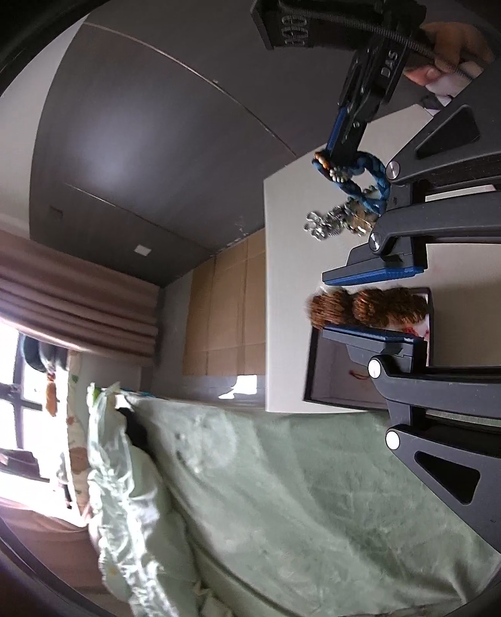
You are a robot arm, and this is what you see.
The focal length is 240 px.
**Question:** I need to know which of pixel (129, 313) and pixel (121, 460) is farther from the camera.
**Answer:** Pixel (129, 313)

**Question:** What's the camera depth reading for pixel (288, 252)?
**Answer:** 14.0 in

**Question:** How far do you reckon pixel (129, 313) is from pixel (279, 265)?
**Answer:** 54.5 in

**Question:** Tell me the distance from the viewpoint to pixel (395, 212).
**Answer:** 2.6 in

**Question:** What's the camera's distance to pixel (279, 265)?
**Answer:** 14.2 in

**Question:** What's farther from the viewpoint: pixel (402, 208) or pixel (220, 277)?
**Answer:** Pixel (220, 277)

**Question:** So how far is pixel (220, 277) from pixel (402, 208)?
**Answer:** 48.3 in

